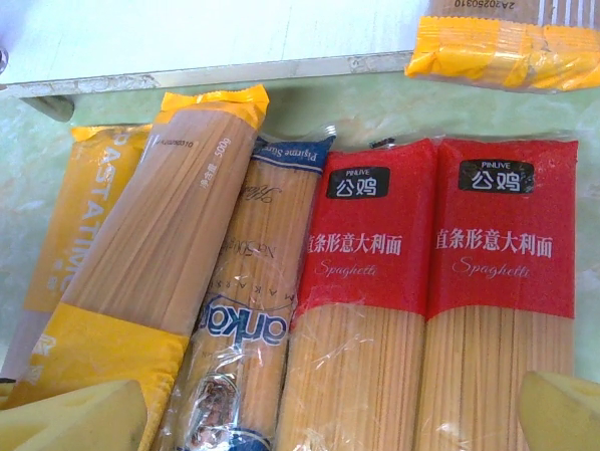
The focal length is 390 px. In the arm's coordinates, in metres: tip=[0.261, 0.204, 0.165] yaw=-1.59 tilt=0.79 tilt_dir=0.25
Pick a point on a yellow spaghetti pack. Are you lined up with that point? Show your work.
Yellow spaghetti pack: at (536, 45)
Spot straight below the gripper: (389, 380)
Gap right in the picture ≈ 0.081 m
Gap up in the picture ≈ 0.140 m
Picture right, in the arm's axes = (cos(yaw), sin(yaw)) = (cos(-1.59), sin(-1.59)) = (-0.019, -1.000)
Picture up, in the arm's axes = (-sin(yaw), cos(yaw)) = (1.000, -0.019)
Move = gap right × picture right + gap up × picture up = 0.081 × (-0.019, -1.000) + 0.140 × (1.000, -0.019) = (0.138, -0.084) m
Goal = tip + move = (0.261, 0.204) + (0.138, -0.084) = (0.399, 0.120) m
Length of the move = √(0.138² + (-0.084)²) = 0.162 m
Lined up (within 0.02 m)? 0.162 ≥ 0.02, so no
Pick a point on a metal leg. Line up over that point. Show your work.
Metal leg: at (54, 105)
Spot straight below the gripper: (389, 380)
Gap right in the picture ≈ -0.282 m
Gap up in the picture ≈ 0.234 m
Picture right, in the arm's axes = (cos(yaw), sin(yaw)) = (cos(-1.59), sin(-1.59)) = (-0.019, -1.000)
Picture up, in the arm's axes = (-sin(yaw), cos(yaw)) = (1.000, -0.019)
Move = gap right × picture right + gap up × picture up = -0.282 × (-0.019, -1.000) + 0.234 × (1.000, -0.019) = (0.239, 0.278) m
Goal = tip + move = (0.261, 0.204) + (0.239, 0.278) = (0.500, 0.482) m
Length of the move = √(0.239² + 0.278²) = 0.367 m
Lined up before the move (within 0.02 m)? 0.367 ≥ 0.02, so no
